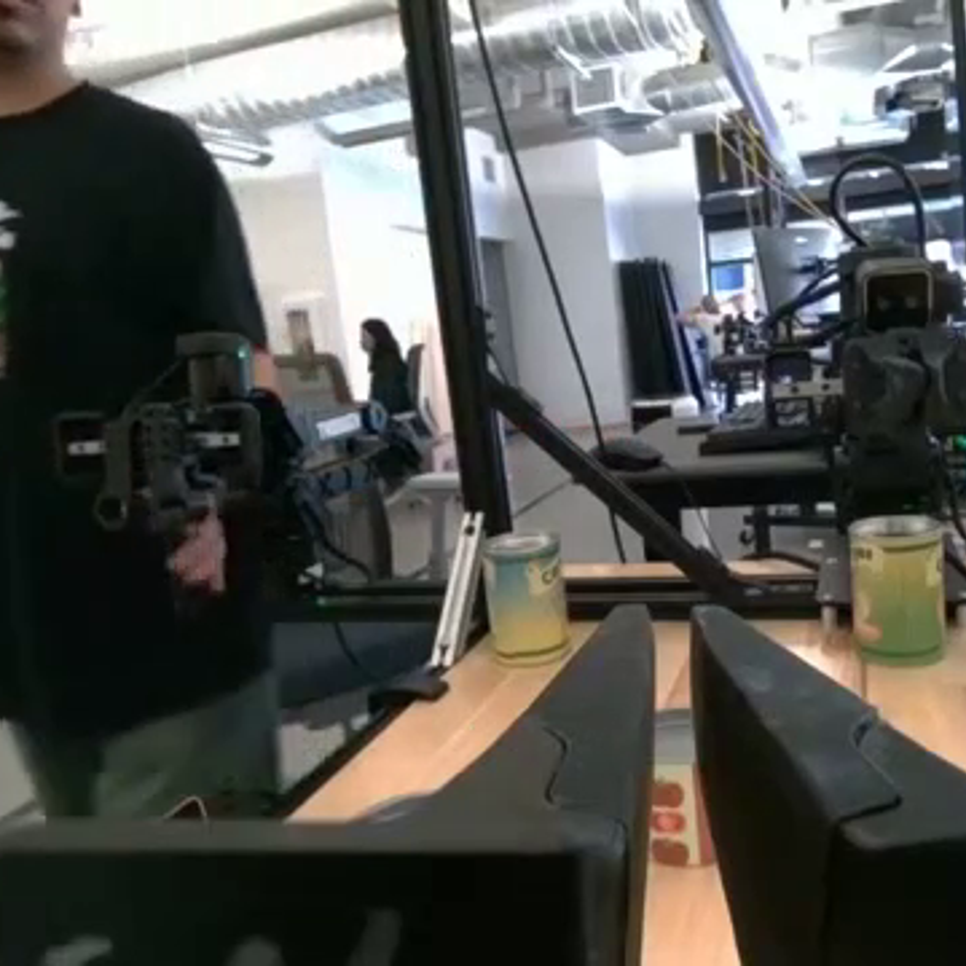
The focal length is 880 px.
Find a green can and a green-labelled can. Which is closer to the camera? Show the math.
Green can: pixel (892, 540), depth: about 62.2 cm
Green-labelled can: pixel (524, 554), depth: about 70.7 cm
Compare the depths: 62.2 < 70.7
Closer: green can
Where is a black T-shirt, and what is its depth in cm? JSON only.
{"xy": [33, 245], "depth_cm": 72.0}
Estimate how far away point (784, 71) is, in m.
4.061
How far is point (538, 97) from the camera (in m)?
4.064
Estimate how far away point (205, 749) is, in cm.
82.1
